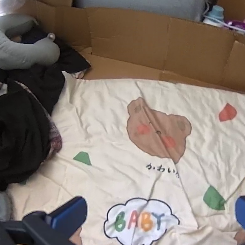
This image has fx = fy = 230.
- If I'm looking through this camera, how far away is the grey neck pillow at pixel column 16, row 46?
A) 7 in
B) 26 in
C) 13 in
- B)
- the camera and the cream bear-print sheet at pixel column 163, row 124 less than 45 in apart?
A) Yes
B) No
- A)
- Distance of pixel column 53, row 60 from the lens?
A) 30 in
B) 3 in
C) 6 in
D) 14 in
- A)
